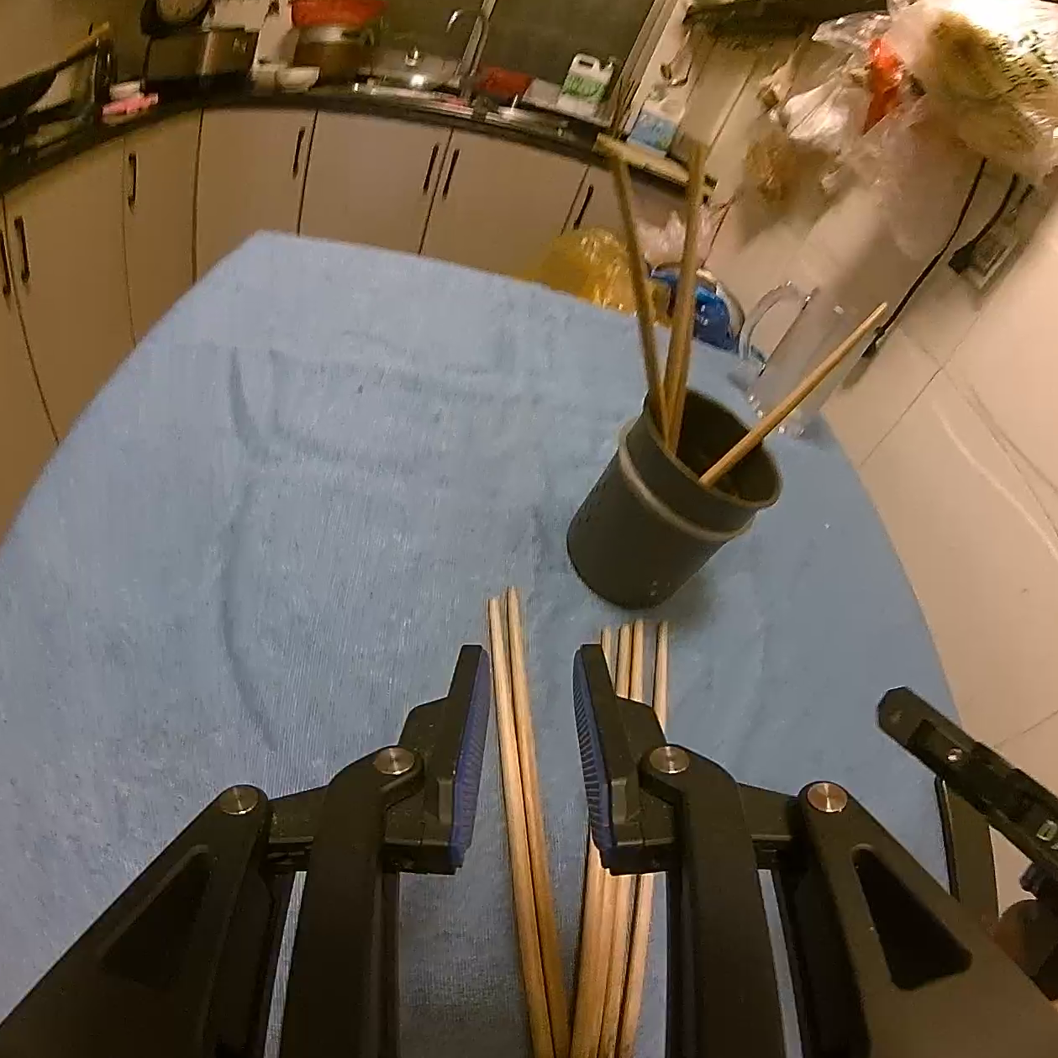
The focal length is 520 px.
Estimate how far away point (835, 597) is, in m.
0.361
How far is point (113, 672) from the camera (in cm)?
16.5
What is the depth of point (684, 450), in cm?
27.7
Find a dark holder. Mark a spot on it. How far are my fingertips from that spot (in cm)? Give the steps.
Where the fingertips would meet: at (531, 661), depth ~ 13.1 cm
Dark holder: at (646, 526), depth ~ 24.3 cm
Forward = object depth - fingertip depth = 24.3 - 13.1 = 11.2 cm
Right of the fingertips ~ 5.5 cm
Down from the fingertips ~ -3.5 cm
Total distance = sqrt(forward**2 + right**2 + down**2) = sqrt(11.2**2 + 5.5**2 + (-3.5)**2) = 13.0 cm
